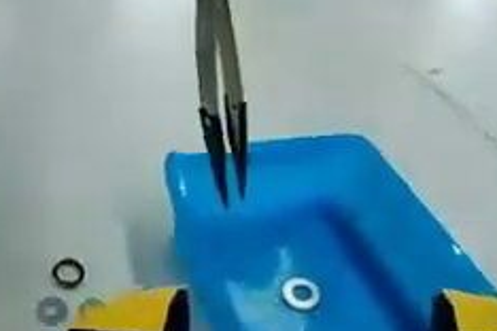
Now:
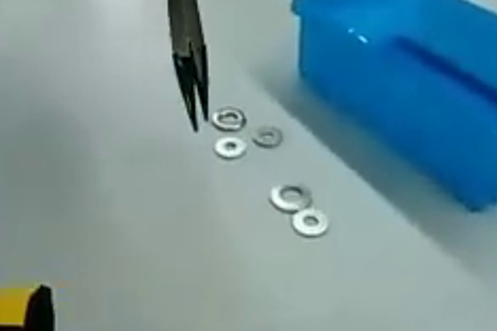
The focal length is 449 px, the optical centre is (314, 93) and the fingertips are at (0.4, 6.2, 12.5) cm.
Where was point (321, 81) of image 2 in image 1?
[188, 260]
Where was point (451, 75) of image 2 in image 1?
[365, 271]
